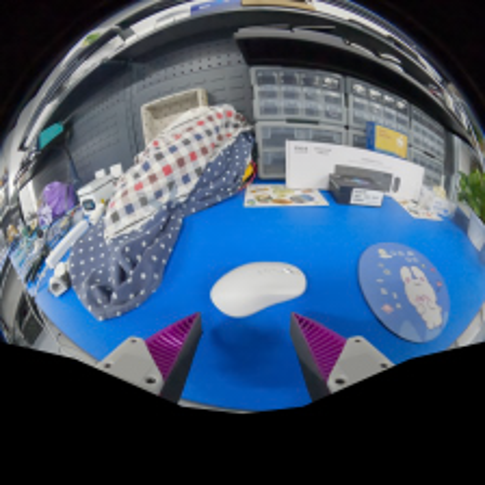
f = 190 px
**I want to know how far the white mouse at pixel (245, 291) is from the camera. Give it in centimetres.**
Around 21 centimetres.

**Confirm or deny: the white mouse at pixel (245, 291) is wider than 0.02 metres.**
yes

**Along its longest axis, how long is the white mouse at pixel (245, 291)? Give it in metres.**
Roughly 0.11 metres.

